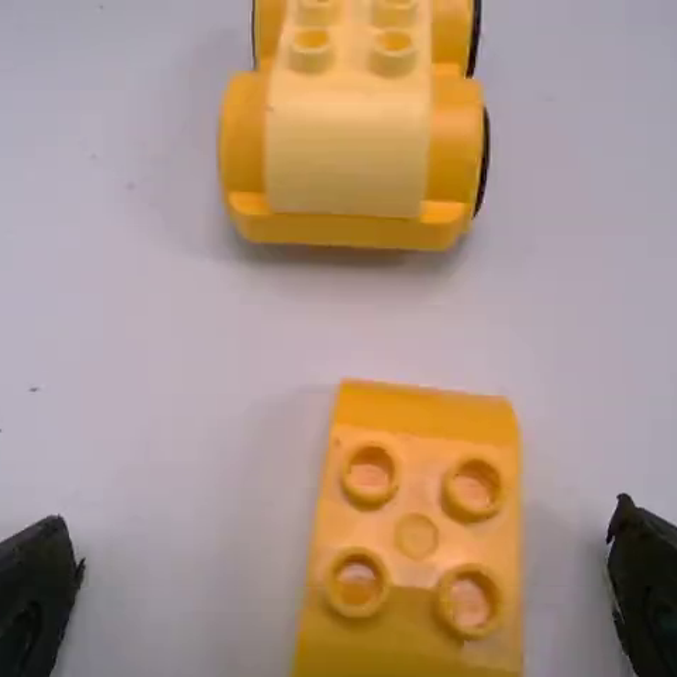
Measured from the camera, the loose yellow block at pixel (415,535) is 8.4 centimetres away.
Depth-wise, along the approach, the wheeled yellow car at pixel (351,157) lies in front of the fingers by 4.3 centimetres.
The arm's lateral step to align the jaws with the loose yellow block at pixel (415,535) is 1.1 centimetres right.
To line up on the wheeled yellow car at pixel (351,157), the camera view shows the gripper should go up.
